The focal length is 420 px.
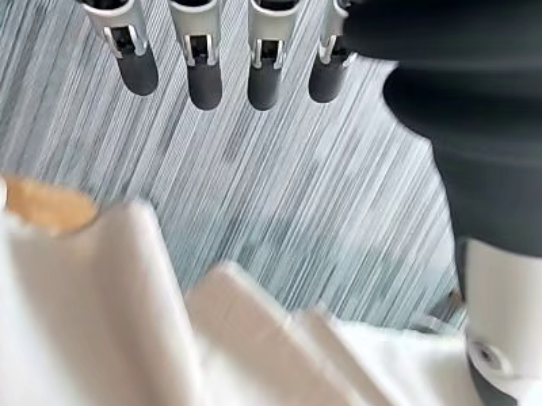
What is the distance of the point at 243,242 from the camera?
0.820 meters

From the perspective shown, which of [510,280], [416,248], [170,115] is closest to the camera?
[510,280]

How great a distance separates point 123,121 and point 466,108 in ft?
1.956

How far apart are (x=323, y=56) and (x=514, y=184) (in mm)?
99

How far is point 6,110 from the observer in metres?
0.513

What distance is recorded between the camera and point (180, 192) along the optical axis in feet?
2.301

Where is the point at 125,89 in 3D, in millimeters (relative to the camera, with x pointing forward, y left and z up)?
(585, 204, 158)

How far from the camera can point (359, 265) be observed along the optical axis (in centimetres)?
100.1

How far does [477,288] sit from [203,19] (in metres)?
0.111

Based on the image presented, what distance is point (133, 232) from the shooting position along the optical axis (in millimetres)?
323

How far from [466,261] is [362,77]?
2.571 feet

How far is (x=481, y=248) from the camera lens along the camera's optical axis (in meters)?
0.081

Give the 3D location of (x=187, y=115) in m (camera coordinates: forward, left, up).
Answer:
(0.655, 0.130, 0.137)

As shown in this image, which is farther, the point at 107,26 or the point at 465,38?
the point at 107,26

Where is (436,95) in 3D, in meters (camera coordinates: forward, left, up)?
(0.066, -0.026, 0.017)

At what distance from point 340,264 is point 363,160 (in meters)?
0.247

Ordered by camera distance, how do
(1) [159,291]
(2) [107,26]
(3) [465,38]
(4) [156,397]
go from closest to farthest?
1. (3) [465,38]
2. (2) [107,26]
3. (4) [156,397]
4. (1) [159,291]

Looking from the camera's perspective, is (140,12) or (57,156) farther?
(57,156)

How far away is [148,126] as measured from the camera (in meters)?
0.625

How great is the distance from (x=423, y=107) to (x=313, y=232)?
2.753ft

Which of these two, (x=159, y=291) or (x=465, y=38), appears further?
(x=159, y=291)

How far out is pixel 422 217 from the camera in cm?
103.2

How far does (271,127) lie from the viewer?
0.756m
